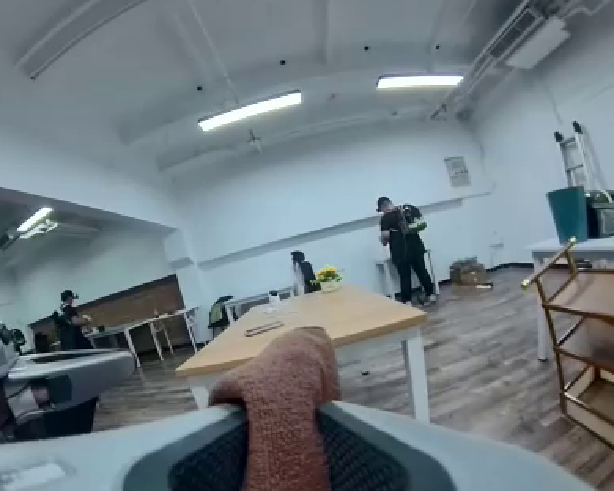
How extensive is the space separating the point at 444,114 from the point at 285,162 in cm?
310.0

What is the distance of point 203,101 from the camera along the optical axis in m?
2.705

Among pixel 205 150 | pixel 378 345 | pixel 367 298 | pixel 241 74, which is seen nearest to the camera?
pixel 378 345

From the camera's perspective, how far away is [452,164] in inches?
156.66

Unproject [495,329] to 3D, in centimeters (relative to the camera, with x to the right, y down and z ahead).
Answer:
(171.2, 69.7, 175.3)

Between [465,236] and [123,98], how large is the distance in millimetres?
5512

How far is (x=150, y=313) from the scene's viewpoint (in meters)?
3.862

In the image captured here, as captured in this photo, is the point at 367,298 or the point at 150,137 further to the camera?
the point at 150,137

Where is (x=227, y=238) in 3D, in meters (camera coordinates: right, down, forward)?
(-1.322, -0.137, 3.860)

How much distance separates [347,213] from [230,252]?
2033 mm

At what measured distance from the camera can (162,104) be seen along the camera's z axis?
259.5 centimetres

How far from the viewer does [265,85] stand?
2.705 m

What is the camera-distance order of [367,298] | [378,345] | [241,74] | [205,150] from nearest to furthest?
[378,345] → [367,298] → [241,74] → [205,150]

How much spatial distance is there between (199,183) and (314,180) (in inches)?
77.14

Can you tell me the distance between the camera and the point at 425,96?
356.8 cm

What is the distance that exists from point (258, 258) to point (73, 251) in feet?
13.891

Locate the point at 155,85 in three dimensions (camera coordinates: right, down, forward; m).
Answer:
(-1.722, -1.939, 2.285)

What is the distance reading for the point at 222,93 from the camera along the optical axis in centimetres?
270.4

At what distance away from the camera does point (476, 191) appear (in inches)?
155.87

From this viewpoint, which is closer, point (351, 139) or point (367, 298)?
point (367, 298)

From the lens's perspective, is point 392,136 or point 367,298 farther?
point 392,136

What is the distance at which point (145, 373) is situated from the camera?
9.007ft

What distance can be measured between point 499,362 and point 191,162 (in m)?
4.522
